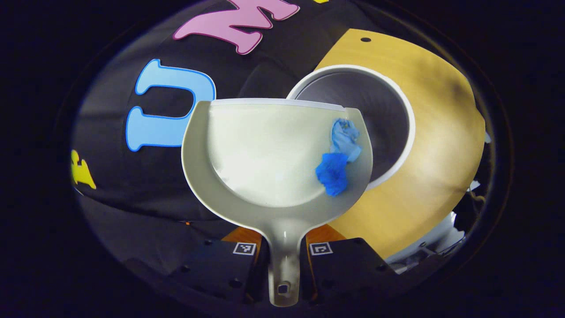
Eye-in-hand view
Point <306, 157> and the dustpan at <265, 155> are 0.04 m apart.
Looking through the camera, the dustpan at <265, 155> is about 0.13 m away.
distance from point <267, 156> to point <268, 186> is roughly 0.03 m
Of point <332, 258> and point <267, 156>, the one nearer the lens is point <332, 258>.
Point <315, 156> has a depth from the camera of 0.14 m.
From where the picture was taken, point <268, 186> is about 0.13 m away.
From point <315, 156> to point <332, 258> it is 0.11 m.
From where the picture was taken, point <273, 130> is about 0.13 m away.
